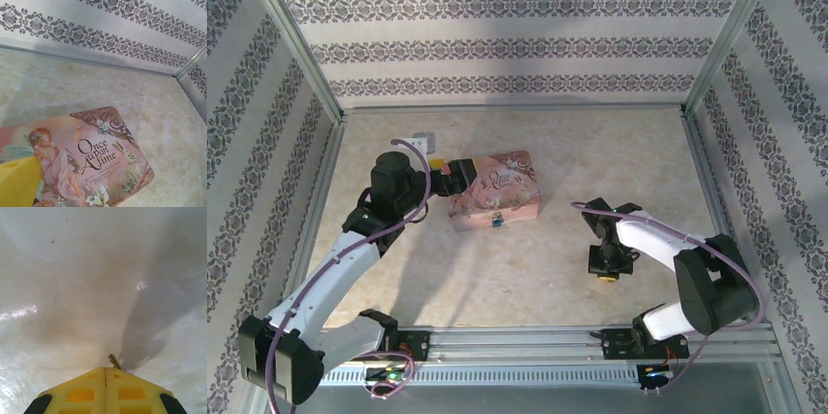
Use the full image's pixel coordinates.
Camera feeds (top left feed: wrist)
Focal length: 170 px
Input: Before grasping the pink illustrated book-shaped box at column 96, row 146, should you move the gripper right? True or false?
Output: false
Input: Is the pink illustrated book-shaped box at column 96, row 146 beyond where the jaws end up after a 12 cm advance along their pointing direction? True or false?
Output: true
